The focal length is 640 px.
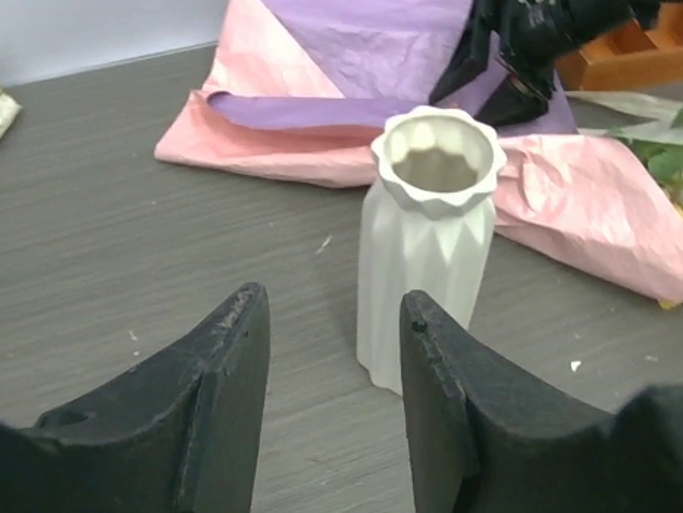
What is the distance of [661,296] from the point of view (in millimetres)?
520

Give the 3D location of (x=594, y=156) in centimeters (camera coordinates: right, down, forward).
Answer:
(21.0, -8.3, 52.3)

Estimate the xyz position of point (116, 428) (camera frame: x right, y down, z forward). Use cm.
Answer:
(-2.4, 1.9, 7.0)

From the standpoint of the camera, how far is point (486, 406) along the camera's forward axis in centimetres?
7.9

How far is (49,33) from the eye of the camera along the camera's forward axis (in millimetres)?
709

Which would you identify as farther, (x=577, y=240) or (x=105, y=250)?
(x=105, y=250)

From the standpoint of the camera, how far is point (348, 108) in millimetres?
641

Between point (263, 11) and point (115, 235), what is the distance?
29.7cm

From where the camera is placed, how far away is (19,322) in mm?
548

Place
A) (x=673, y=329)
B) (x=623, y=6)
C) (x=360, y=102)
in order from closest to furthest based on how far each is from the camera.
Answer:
(x=623, y=6), (x=673, y=329), (x=360, y=102)

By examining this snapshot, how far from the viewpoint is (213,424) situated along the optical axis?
0.089m

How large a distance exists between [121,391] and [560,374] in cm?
48.5

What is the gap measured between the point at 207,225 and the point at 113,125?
18.3 centimetres

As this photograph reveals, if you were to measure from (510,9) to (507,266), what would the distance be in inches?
9.47

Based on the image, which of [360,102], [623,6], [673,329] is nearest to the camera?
[623,6]

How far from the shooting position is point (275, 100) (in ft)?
2.129

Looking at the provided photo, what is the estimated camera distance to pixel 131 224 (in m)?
0.607

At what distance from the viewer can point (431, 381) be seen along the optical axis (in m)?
0.099

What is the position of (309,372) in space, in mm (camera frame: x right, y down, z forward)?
(-26, 93, 521)

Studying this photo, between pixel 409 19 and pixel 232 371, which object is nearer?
pixel 232 371

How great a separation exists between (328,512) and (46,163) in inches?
17.72

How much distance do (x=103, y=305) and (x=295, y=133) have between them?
0.239 meters

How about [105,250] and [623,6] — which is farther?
[105,250]
